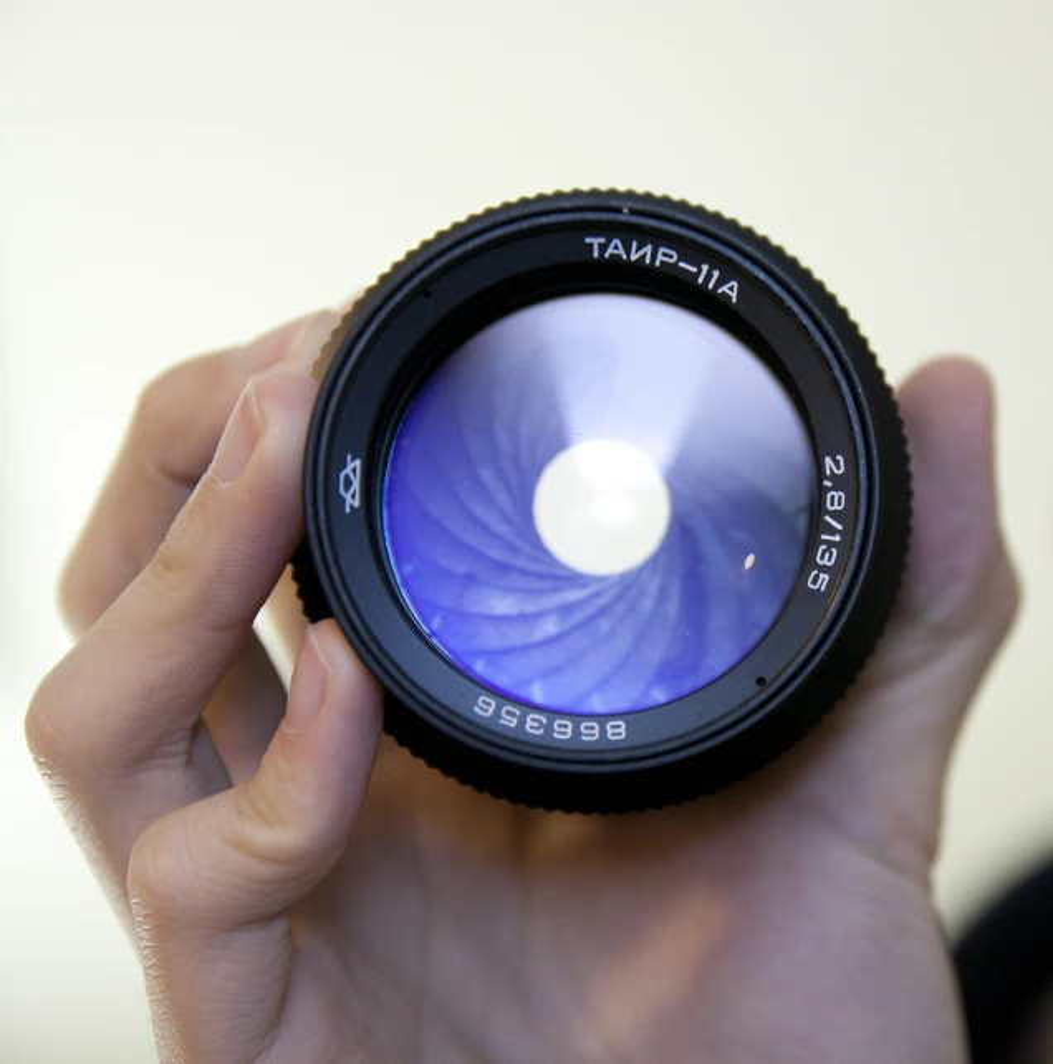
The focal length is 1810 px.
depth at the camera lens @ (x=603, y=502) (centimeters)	20.7
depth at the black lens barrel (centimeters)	20.0
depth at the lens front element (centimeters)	20.7
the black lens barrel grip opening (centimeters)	6.7
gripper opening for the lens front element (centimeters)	4.9
